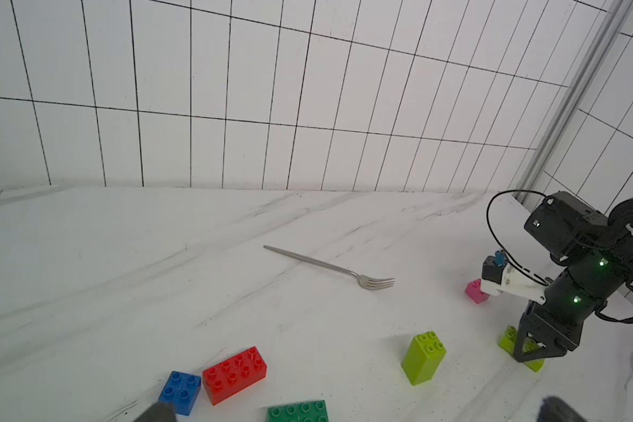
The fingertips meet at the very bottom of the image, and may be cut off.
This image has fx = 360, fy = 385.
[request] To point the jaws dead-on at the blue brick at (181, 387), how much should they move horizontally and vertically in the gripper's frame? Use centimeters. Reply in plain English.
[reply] Go 17.2 centimeters left and 23.4 centimeters down.
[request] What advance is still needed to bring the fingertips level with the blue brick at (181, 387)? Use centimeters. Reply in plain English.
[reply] Roughly 19.3 centimeters.
